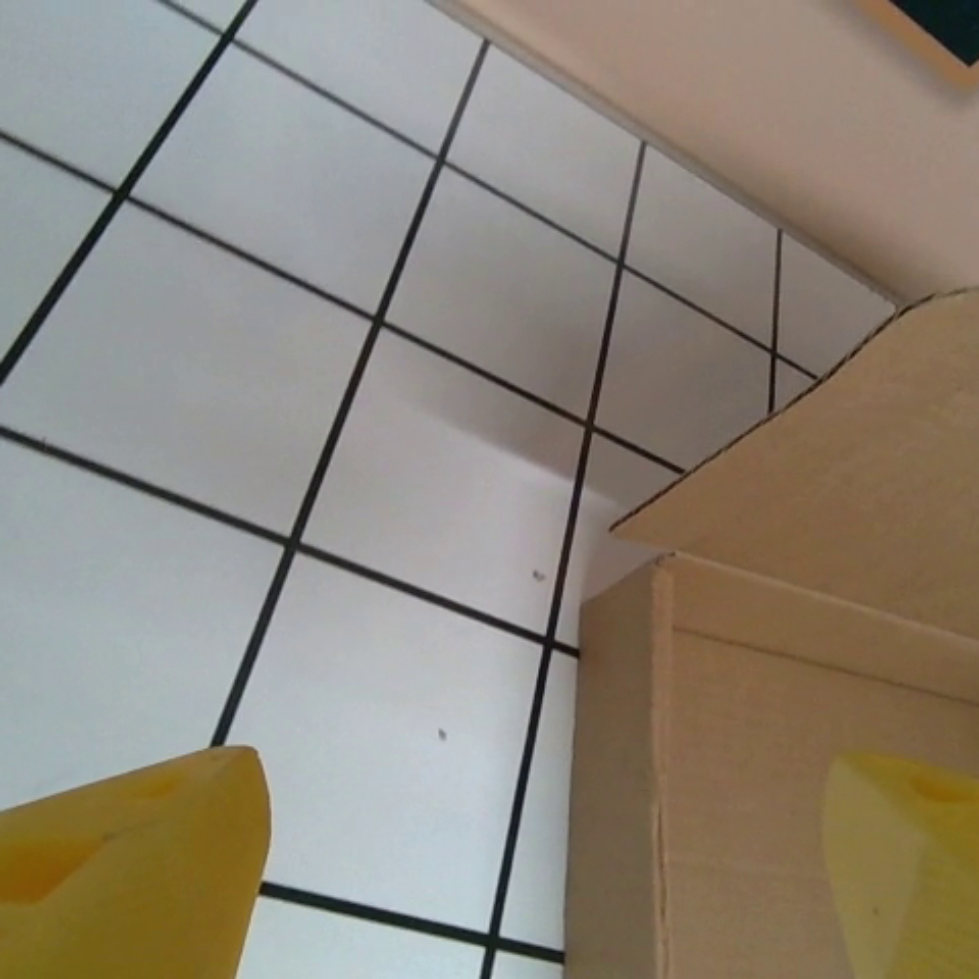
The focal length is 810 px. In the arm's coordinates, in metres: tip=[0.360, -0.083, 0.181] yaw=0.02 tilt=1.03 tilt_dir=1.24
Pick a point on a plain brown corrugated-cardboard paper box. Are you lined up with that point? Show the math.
Plain brown corrugated-cardboard paper box: at (933, 561)
Spot straight below the gripper: (239, 853)
Offset right in the image: about 0.185 m
Offset up in the image: about 0.088 m
Image right, in the arm's axes = (cos(yaw), sin(yaw)) = (cos(0.02), sin(0.02)) = (1.000, 0.020)
Image up, in the arm's axes = (-sin(yaw), cos(yaw)) = (-0.020, 1.000)
Move = offset right * image right + offset up * image up = 0.185 * (1.000, 0.020) + 0.088 * (-0.020, 1.000) = (0.183, 0.092) m
Target = tip + move = (0.360, -0.083) + (0.183, 0.092) = (0.543, 0.009) m
Length of the move = sqrt(0.183^2 + 0.092^2) = 0.205 m
Lined up (within 0.02 m)? 0.205 >= 0.02, so no
